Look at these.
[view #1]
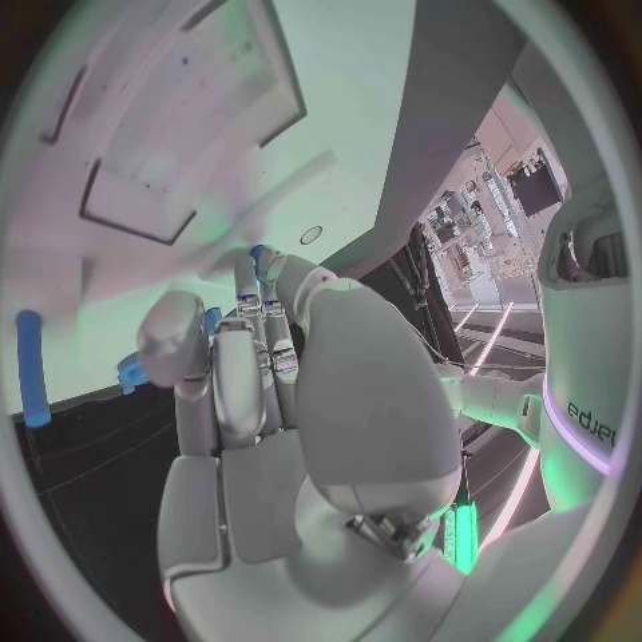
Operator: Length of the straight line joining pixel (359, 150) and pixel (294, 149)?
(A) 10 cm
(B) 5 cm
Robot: (B)
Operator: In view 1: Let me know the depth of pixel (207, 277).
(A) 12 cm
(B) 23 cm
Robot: (A)
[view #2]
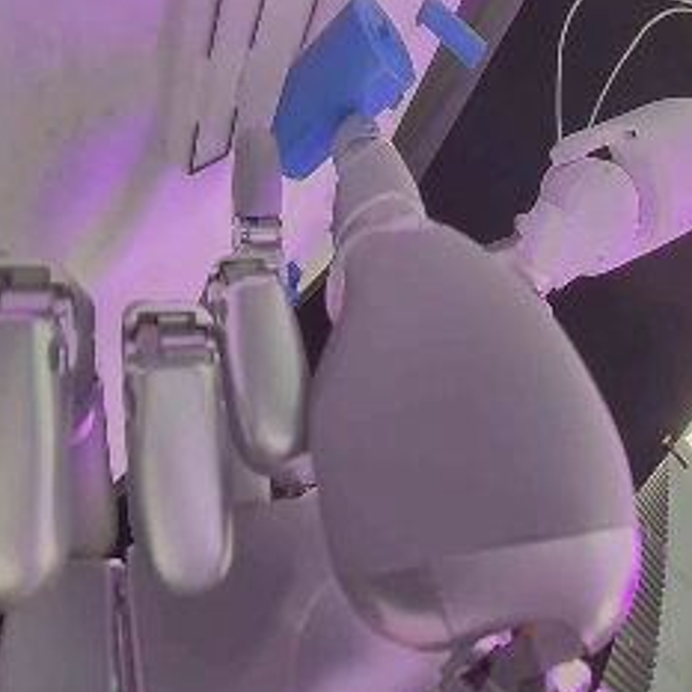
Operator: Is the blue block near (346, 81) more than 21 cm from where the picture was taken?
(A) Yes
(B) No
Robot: (B)
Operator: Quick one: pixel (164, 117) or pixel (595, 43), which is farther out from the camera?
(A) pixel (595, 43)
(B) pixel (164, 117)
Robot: (A)
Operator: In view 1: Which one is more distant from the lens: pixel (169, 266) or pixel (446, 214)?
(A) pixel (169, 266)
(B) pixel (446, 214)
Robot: (B)
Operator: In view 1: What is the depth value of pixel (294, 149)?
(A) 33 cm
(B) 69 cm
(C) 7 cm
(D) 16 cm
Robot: (C)
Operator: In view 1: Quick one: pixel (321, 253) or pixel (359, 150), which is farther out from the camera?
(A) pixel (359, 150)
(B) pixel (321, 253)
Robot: (B)
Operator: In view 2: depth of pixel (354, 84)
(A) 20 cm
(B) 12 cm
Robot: (B)
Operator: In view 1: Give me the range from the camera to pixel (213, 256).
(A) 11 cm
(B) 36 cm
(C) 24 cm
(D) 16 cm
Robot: (A)
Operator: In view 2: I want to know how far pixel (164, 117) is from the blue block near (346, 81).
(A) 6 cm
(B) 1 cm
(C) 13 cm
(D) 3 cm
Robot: (A)
